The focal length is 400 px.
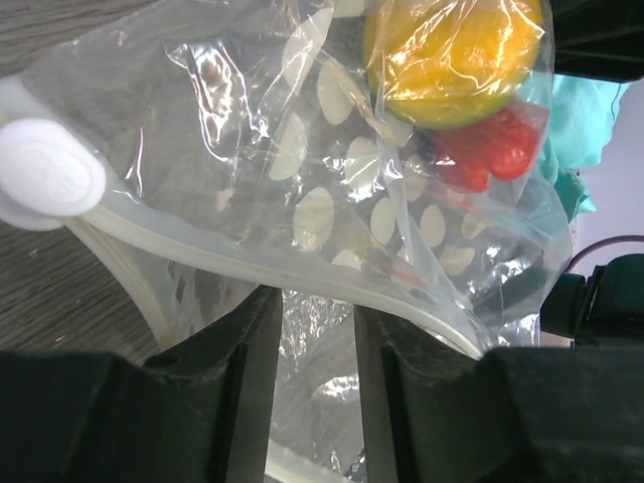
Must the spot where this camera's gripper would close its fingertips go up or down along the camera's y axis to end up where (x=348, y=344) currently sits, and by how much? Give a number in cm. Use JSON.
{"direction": "down", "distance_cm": 4.1}

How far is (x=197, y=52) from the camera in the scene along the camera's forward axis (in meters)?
0.132

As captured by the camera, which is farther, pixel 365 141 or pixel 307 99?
pixel 365 141

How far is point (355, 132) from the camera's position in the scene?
0.190 m

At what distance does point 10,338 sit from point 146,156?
6.4 centimetres

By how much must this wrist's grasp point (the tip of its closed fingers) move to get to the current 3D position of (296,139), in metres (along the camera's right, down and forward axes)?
(-0.010, -0.060, 0.019)

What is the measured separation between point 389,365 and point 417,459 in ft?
0.053

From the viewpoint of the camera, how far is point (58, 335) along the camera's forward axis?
4.59 inches

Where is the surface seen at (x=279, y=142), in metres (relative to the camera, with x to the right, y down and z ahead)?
(-0.018, -0.040, 0.162)

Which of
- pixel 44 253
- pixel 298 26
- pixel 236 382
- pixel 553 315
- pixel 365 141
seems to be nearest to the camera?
pixel 236 382

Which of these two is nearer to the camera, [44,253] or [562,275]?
[44,253]

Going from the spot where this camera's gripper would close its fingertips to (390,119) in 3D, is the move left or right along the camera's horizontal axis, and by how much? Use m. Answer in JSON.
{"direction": "right", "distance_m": 0.035}

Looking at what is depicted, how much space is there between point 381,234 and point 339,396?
9.6 centimetres

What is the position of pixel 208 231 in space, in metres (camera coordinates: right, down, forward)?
(-0.041, -0.003, 0.141)

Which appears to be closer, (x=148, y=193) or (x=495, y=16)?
(x=148, y=193)

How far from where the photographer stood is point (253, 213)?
0.157 m

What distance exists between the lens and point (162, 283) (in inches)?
5.04

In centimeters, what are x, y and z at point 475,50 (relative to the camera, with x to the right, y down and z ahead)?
(6.4, -8.1, 16.8)

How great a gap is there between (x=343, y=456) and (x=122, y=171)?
0.206m

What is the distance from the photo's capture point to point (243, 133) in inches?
5.91

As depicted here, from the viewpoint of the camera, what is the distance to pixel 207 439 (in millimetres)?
61

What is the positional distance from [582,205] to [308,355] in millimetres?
420

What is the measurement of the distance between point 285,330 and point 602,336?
289mm

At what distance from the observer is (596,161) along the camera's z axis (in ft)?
1.419

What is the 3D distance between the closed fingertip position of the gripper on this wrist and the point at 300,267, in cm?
2.5

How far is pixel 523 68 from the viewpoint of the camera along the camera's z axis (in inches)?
6.92

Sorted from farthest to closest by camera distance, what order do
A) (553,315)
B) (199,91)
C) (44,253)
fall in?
(553,315) → (199,91) → (44,253)
